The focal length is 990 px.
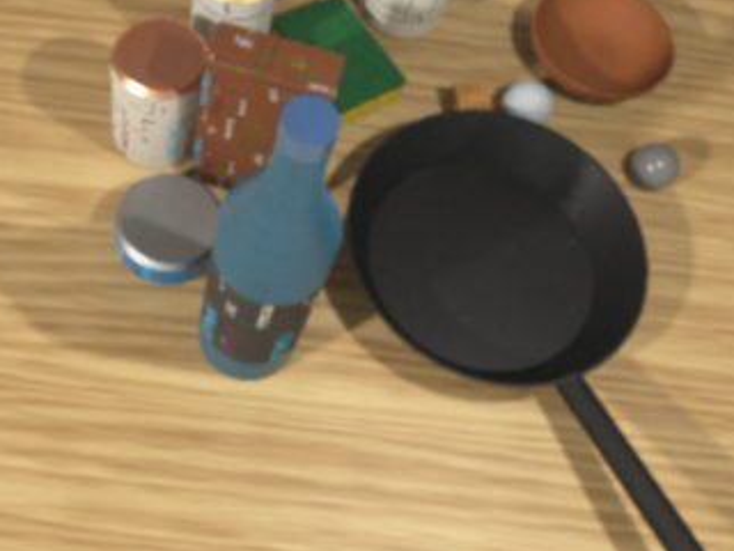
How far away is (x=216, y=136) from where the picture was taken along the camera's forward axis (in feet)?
2.411

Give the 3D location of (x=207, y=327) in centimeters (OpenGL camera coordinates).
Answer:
(-11.3, -3.7, -69.6)

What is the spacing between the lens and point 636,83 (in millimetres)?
923

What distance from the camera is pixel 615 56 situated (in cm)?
94.4

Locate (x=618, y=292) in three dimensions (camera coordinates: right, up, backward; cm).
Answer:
(19.5, -1.2, -81.4)

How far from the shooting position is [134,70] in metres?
0.705

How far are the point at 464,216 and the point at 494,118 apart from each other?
0.086 m

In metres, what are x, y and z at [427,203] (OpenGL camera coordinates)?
(0.050, 0.061, -0.836)

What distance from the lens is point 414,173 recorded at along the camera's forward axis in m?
0.845

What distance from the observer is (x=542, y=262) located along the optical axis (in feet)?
2.741

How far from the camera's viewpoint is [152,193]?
0.750 m

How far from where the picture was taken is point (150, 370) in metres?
0.730

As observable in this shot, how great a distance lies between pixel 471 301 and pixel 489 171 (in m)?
0.125

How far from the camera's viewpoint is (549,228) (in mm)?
851
